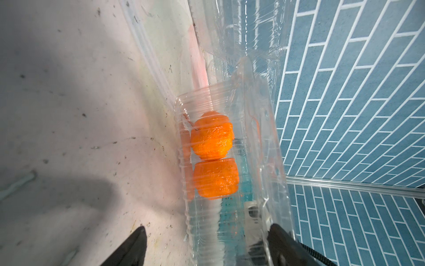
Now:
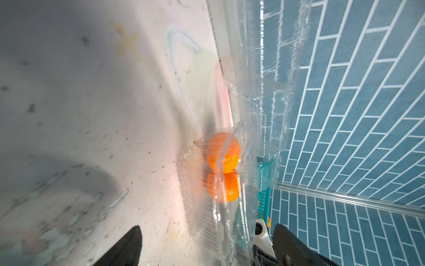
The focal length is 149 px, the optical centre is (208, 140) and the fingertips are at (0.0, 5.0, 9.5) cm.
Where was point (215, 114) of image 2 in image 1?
[191, 87]
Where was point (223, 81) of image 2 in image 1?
[199, 53]
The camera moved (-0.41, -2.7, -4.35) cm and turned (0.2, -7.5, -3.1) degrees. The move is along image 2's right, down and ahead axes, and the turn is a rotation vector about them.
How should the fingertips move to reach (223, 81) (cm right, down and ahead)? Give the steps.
In image 1: (199, 53)
Lens distortion: small
With the camera's turn undone = (199, 53) rotated by (-0.2, 7.5, 3.1) degrees = (223, 54)
Shift in y = 54 - 81 = -27 px
Pixels from centre = 54 - 140 = -86 px
Depth = (focal length * move down - pixels from centre * move ahead) / shift = (149 * (-2.7) - (-86) * (-4.35)) / (-27) = (-402.3 - 374.1) / (-27) = -776.4 / (-27) = 28.8 cm
Right of the camera: about 2.9 cm
Down from the camera: about -10.7 cm
From the fingertips = (right, down, depth) - fingertips = (2.9, -10.7, 28.8) - (0.0, 5.0, 9.5) = (2.9, -15.7, 19.3) cm
Between the fingers? no
